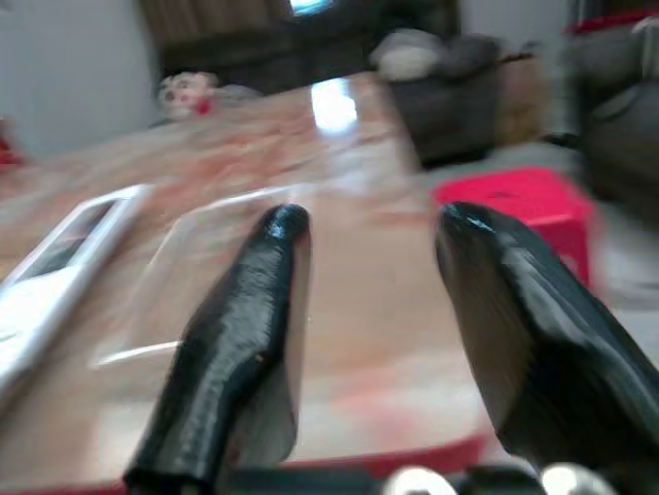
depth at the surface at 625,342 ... 2.3in
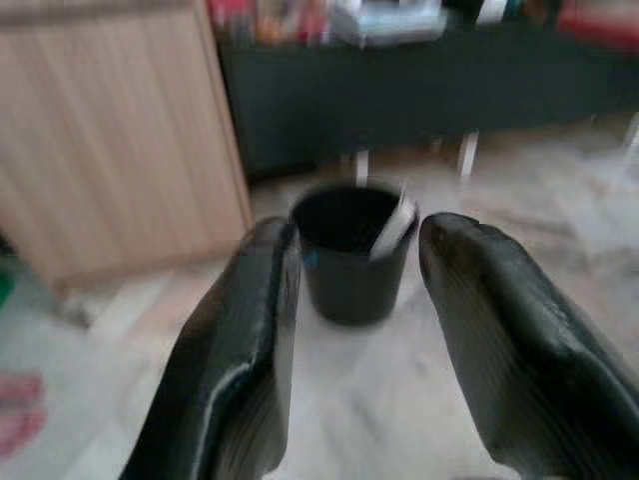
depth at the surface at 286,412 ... 2.8in
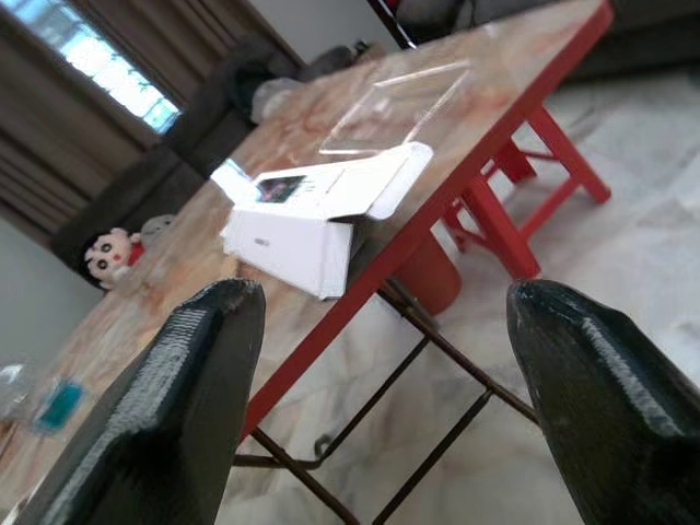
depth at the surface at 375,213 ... 10.7in
